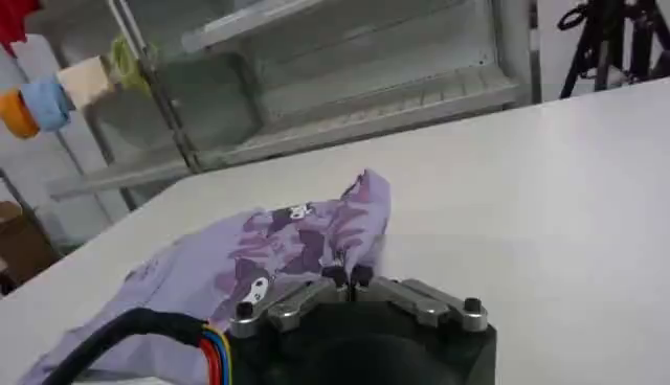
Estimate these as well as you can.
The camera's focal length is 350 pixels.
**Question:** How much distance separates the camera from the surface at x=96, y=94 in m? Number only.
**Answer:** 1.195

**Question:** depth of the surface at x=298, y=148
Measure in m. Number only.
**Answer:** 1.073

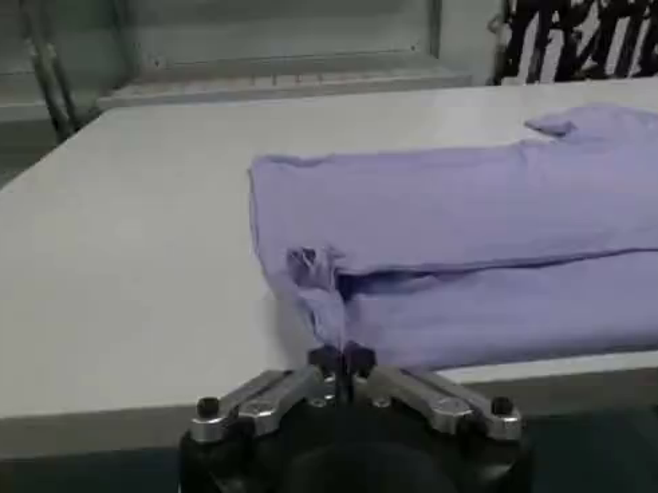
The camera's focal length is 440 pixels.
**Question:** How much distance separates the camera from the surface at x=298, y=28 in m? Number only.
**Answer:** 1.241

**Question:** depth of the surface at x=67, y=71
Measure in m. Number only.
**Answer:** 0.941

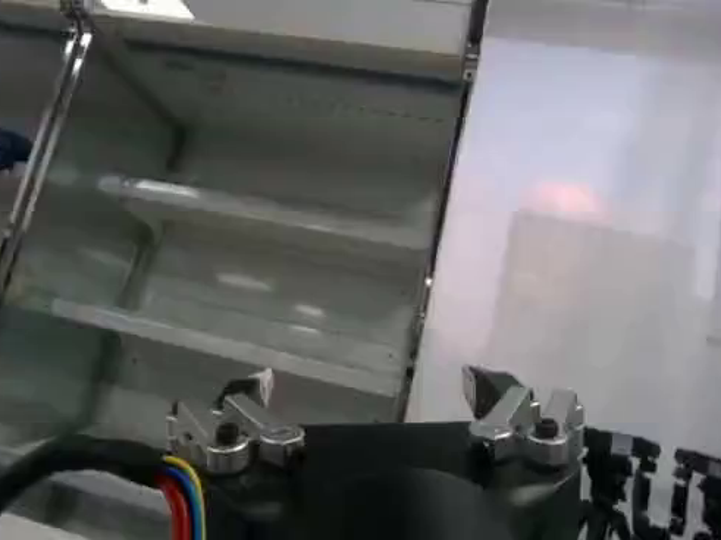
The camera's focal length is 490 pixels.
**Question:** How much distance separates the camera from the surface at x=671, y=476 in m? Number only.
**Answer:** 1.365

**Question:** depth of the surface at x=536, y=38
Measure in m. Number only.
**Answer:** 1.830

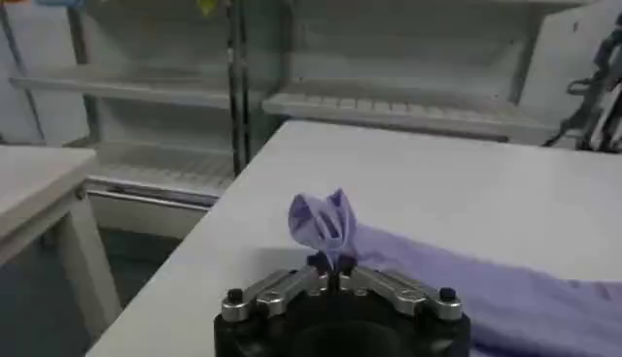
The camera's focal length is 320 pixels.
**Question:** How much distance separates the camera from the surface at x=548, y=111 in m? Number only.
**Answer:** 1.260

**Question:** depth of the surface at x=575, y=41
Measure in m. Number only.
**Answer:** 1.154

